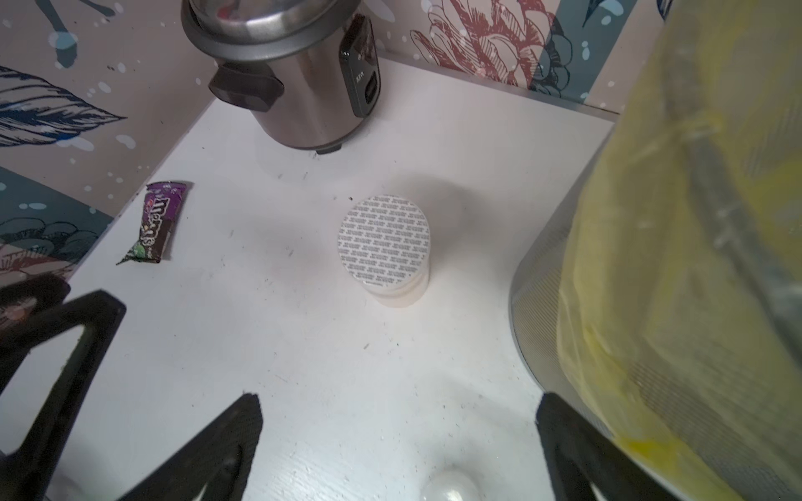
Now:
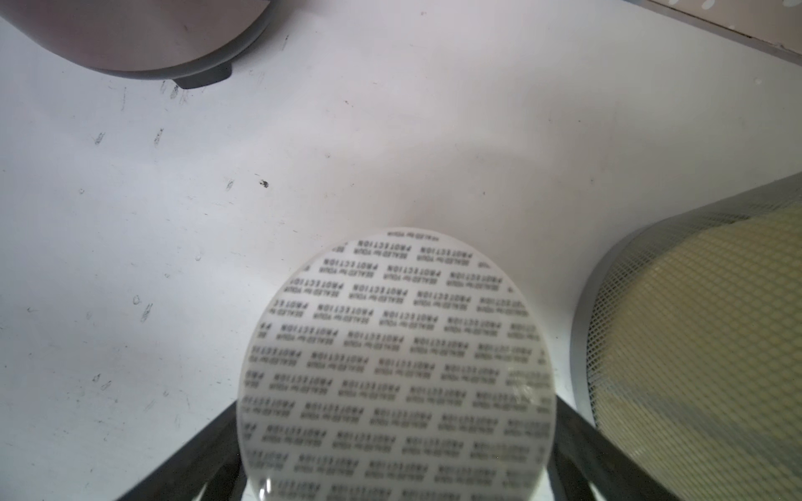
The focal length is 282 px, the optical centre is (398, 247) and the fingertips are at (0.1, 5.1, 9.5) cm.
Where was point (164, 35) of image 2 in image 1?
[320, 133]
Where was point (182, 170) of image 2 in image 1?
[314, 191]
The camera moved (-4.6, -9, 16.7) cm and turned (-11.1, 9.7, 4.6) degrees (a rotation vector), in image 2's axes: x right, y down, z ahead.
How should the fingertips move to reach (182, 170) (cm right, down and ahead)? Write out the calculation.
Same point in image 1: (314, 191)
Lens distortion: small
With the camera's turn undone = (314, 191) rotated by (11.1, -9.7, -4.6) degrees = (244, 135)
Shift in x = 244 - 182 = 62 px
Pixels from centre = 244 - 398 = -154 px
Depth = (focal length * move right - pixels from centre * move ahead) / shift = (282 * (-4.6) - (-154) * 16.7) / 62 = (-1297.2 - (-2571.8)) / 62 = 1274.6 / 62 = 20.6 cm
Right of the camera ≈ -15.9 cm
Down from the camera ≈ -5.2 cm
Offset = (right, down, depth) - fingertips = (-15.9, -5.2, 20.6) - (0.1, 5.1, 9.5) = (-16.0, -10.3, 11.1) cm
Between the fingers? no
